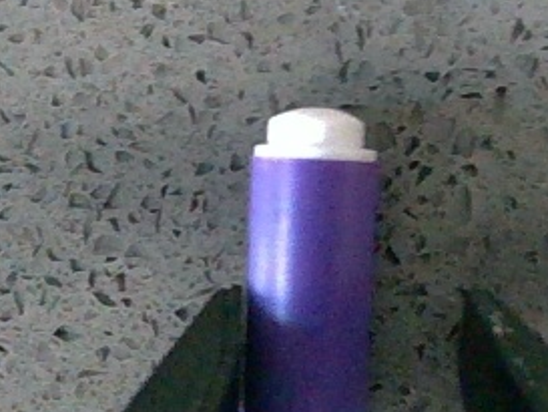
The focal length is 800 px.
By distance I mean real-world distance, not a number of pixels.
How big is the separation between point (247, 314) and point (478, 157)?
0.036m

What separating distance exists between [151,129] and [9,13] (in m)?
0.026

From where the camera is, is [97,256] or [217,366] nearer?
[217,366]

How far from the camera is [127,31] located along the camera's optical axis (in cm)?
10.6

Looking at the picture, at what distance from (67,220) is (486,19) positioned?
61 mm

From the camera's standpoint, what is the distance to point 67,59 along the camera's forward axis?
0.352 feet

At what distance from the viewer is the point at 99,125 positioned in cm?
10.7

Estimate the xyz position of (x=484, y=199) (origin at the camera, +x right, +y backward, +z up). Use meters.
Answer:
(0.027, -0.103, 0.001)

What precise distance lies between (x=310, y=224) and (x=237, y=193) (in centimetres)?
1.9

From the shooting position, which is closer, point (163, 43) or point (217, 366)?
point (217, 366)

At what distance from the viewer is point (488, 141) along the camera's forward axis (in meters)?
0.103

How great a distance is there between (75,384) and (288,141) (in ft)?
0.149

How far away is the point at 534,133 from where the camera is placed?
102 mm

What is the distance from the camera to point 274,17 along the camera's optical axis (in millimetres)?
104

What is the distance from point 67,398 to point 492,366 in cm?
5.6

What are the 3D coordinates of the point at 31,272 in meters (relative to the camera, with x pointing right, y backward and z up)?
(-0.033, -0.109, -0.009)

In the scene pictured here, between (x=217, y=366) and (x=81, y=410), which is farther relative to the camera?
(x=81, y=410)

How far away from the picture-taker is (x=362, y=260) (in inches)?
3.60

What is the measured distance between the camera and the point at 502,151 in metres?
0.103

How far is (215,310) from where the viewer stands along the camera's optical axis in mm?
96

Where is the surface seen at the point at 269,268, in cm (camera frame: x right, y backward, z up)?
(0.0, -9.1, -0.7)
